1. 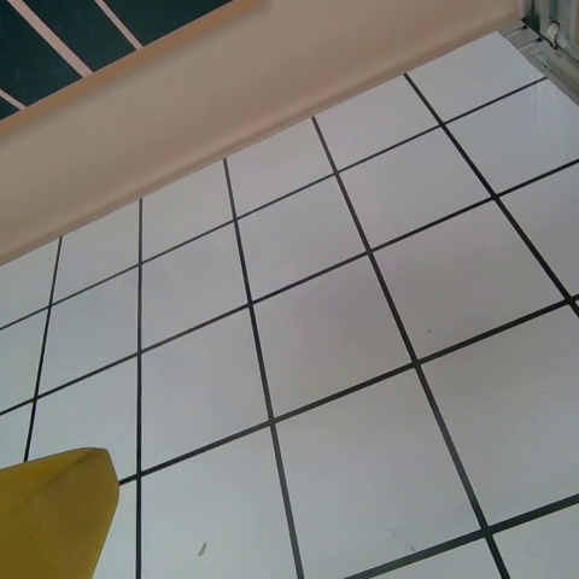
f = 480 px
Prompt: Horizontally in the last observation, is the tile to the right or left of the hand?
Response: right

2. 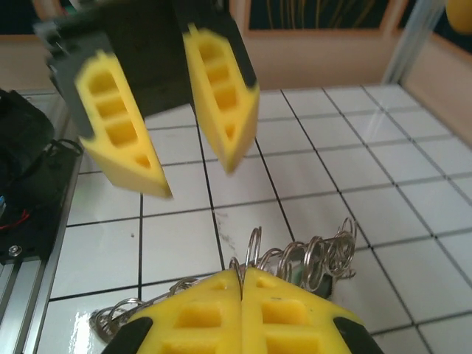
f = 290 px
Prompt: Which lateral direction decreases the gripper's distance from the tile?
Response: right

